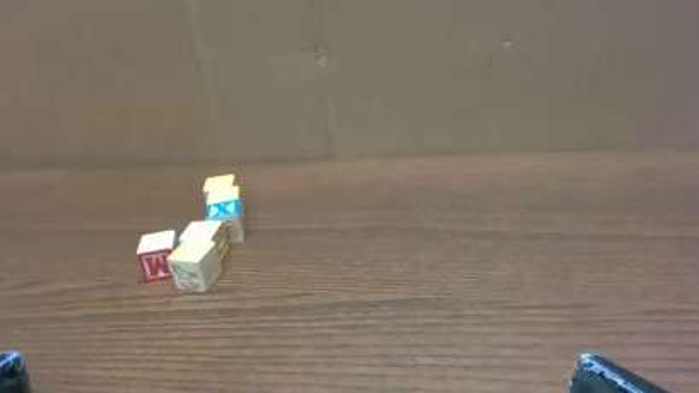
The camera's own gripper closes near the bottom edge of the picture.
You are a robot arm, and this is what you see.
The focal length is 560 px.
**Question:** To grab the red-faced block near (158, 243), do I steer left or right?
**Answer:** Looks like left.

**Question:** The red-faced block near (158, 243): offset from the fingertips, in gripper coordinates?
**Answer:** Go 4.7 inches to the left, 6.8 inches down and 13.2 inches forward.

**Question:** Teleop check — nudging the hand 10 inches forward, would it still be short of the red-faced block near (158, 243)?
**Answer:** yes

